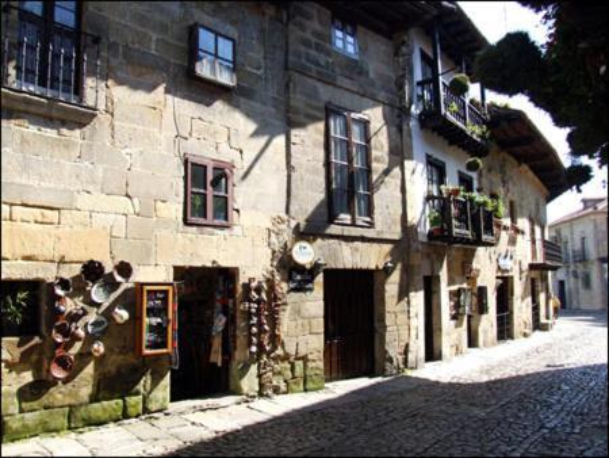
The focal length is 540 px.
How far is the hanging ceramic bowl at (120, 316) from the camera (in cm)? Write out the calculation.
Endpoints: (120, 305), (120, 324)
Physical size ~ 21.1 cm
Apparent size = 324 - 305 = 19 px
Depth = focal length * physical size / apparent size = 540 * 21.1 / 19 = 599.7 cm
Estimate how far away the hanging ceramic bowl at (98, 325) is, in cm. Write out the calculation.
Endpoints: (86, 325), (108, 325)
Physical size ~ 24.7 cm
Apparent size = 108 - 86 = 22 px
Depth = focal length * physical size / apparent size = 540 * 24.7 / 22 = 606.3 cm
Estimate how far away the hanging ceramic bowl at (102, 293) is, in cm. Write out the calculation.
Endpoints: (108, 283), (95, 303)
Physical size ~ 27.0 cm
Apparent size = sqrt((108 - 95)**2 + (303 - 283)**2) = 24 px
Depth = focal length * physical size / apparent size = 540 * 27.0 / 24 = 607.5 cm
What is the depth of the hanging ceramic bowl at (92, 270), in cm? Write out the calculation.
Endpoints: (80, 270), (105, 270)
Physical size ~ 28.3 cm
Apparent size = 105 - 80 = 25 px
Depth = focal length * physical size / apparent size = 540 * 28.3 / 25 = 611.3 cm
